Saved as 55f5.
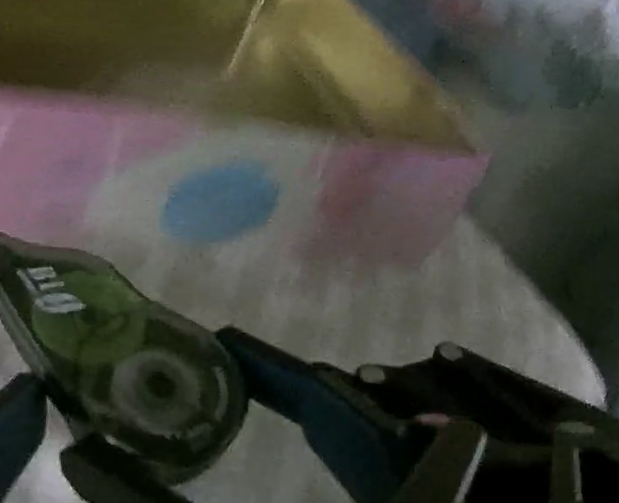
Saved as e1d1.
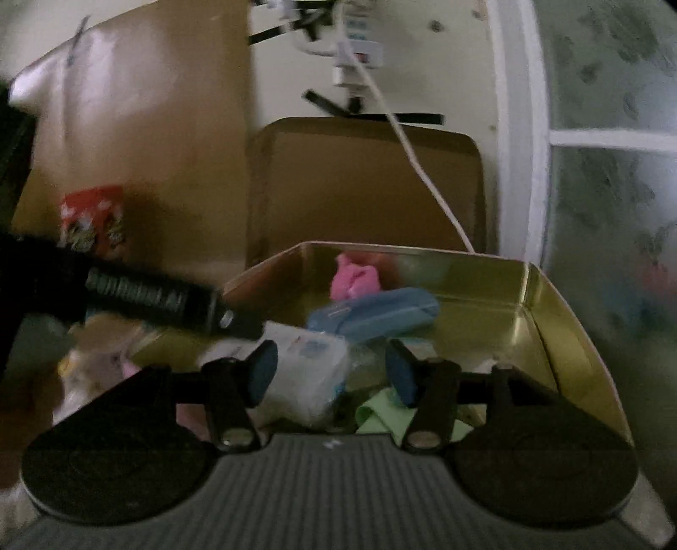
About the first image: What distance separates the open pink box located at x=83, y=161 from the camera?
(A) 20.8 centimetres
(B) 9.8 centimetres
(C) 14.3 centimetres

(A) 20.8 centimetres

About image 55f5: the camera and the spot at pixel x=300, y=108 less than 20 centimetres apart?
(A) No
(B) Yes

(A) No

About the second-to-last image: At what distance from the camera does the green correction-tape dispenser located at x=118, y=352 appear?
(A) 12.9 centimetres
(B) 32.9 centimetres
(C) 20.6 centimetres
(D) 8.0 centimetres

(A) 12.9 centimetres

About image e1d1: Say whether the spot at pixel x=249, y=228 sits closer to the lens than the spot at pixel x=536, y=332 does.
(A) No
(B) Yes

(A) No

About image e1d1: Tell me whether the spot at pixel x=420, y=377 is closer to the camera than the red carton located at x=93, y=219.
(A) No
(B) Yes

(B) Yes

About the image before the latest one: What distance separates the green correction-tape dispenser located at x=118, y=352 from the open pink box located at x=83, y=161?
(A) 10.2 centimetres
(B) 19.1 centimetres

(A) 10.2 centimetres

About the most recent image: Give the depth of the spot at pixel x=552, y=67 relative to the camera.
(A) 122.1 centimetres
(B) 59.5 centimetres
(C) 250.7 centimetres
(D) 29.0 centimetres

(D) 29.0 centimetres

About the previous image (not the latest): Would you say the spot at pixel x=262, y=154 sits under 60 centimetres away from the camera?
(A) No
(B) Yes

(B) Yes

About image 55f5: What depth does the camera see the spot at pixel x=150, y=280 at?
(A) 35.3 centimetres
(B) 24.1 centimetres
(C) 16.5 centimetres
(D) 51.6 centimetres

(B) 24.1 centimetres

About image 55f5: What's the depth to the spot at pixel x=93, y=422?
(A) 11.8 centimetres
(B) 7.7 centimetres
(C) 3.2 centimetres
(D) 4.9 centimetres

(A) 11.8 centimetres

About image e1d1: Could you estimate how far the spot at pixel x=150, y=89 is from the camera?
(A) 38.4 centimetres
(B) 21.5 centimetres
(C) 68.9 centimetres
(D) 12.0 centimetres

(A) 38.4 centimetres

